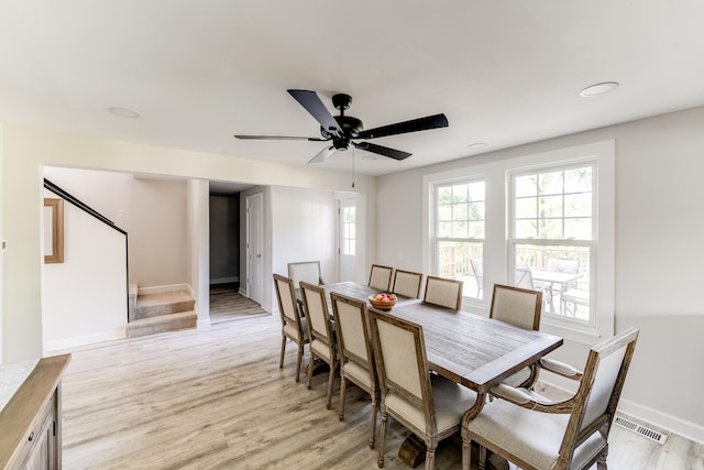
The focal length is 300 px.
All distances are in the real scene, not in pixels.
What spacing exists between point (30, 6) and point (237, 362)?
3.14 metres

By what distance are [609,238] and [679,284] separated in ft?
1.75

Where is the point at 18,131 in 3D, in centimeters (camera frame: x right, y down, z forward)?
(-288, -89, 259)

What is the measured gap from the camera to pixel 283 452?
78.5 inches

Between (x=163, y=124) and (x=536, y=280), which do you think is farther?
(x=536, y=280)

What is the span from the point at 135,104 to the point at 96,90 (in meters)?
0.23

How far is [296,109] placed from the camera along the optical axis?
2246mm

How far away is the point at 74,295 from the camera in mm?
3740

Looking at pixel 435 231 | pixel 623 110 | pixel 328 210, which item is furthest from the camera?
pixel 328 210

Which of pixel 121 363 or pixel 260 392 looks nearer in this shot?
pixel 260 392

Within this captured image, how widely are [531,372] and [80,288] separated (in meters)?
4.99

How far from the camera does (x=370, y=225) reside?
5.06m

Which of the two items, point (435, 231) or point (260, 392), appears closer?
point (260, 392)

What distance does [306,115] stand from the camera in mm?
2344

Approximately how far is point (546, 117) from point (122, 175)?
6.02 m

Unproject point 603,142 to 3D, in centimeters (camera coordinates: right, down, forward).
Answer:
(219, -81, 262)

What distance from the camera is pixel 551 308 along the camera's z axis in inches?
121

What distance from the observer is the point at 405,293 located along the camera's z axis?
346 centimetres

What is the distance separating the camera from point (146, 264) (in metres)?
5.43

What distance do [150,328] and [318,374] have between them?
2690 millimetres

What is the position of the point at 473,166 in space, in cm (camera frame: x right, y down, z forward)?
(147, -83, 364)

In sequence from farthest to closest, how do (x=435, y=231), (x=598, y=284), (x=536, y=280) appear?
(x=435, y=231)
(x=536, y=280)
(x=598, y=284)

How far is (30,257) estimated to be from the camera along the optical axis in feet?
8.59
